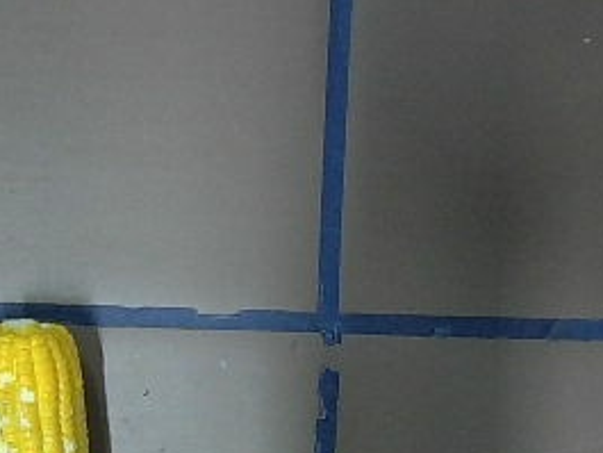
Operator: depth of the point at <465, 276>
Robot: About 49.8 centimetres.
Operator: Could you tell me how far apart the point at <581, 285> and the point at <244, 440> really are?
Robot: Estimated: 17.1 centimetres.
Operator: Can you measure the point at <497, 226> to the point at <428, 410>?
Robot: Somewhere around 9.1 centimetres.
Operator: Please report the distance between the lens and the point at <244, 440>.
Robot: Close to 49.4 centimetres.
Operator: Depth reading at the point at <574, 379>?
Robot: 50.4 centimetres, roughly.
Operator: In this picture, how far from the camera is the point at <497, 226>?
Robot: I'd say 49.8 centimetres.
